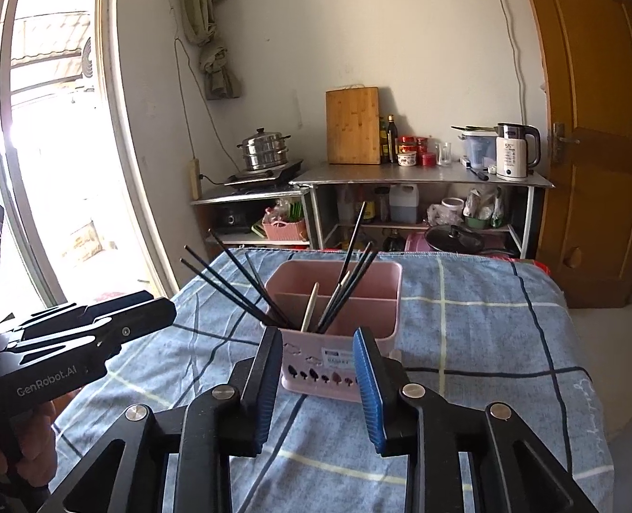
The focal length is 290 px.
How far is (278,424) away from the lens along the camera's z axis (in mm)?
300

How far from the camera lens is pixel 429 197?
1549 mm

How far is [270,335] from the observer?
114 millimetres

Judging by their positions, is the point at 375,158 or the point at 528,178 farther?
the point at 375,158

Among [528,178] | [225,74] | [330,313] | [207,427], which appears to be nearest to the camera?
[207,427]

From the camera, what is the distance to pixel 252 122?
1.727 metres

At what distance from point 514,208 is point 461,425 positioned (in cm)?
164.2

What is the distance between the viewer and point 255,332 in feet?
1.502

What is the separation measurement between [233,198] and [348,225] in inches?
26.18

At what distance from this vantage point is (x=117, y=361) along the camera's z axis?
42.0 centimetres

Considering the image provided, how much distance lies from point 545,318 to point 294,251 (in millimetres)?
560

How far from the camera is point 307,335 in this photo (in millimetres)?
289

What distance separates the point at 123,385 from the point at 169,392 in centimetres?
10.0

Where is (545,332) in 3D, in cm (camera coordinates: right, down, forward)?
(34.5, 11.1, 32.8)

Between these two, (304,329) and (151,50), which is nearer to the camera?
(304,329)

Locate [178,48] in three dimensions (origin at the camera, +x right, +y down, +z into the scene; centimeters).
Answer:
(-79.5, -122.0, 124.3)

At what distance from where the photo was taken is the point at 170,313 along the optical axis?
16.4 cm

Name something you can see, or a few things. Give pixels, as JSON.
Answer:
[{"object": "pink utensil basket", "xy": [341, 319]}, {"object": "window", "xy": [46, 134]}]
